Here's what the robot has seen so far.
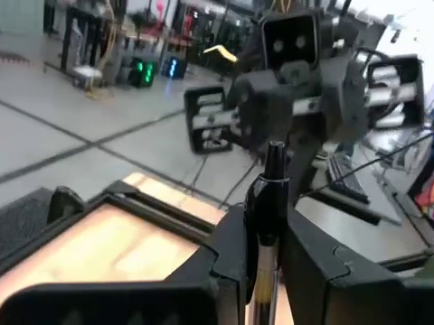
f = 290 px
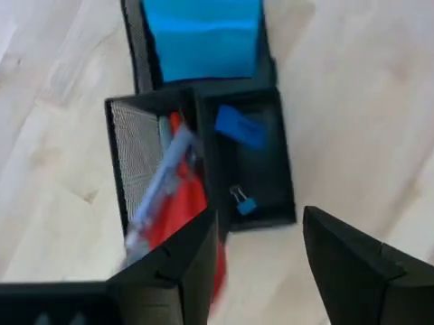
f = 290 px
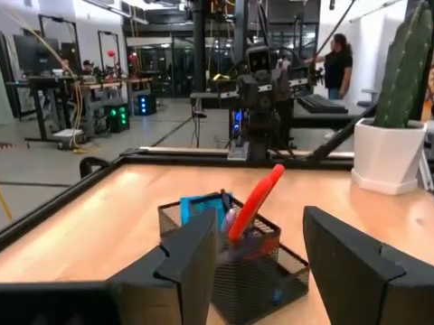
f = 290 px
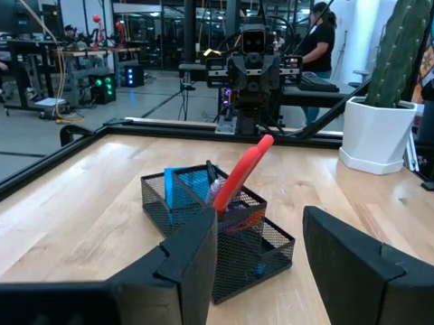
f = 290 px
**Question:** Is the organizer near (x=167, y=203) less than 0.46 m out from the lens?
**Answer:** Yes

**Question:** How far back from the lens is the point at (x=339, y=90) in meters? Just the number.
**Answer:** 1.2

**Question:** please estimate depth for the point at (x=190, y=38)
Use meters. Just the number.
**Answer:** 1.2

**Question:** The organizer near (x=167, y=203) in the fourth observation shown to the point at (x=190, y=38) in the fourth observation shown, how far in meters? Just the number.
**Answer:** 1.0

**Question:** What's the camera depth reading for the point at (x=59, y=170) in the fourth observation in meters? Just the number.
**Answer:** 0.5

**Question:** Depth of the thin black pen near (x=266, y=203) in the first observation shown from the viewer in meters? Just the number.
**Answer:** 0.1

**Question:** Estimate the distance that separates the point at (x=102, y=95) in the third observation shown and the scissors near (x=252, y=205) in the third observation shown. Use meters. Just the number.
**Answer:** 5.5

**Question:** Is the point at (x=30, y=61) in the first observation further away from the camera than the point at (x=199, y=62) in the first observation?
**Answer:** No

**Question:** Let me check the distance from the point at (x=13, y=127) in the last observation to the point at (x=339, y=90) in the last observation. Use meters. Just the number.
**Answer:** 3.8

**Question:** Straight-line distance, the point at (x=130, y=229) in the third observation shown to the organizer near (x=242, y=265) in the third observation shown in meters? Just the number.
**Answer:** 0.3

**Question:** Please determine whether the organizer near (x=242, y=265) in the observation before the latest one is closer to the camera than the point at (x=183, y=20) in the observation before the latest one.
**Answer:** Yes

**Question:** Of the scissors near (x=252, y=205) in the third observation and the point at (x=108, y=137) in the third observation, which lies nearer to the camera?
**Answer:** scissors near (x=252, y=205) in the third observation

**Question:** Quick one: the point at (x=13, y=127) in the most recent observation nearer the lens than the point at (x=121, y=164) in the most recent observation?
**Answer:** No

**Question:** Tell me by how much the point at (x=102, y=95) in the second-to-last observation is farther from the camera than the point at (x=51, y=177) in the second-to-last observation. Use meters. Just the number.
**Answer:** 2.1

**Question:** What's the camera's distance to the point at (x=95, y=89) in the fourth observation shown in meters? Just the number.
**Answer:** 4.8

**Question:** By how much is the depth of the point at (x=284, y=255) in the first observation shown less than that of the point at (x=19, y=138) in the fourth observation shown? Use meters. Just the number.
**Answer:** 3.1

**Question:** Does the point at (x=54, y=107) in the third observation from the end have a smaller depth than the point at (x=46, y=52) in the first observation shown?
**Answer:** Yes

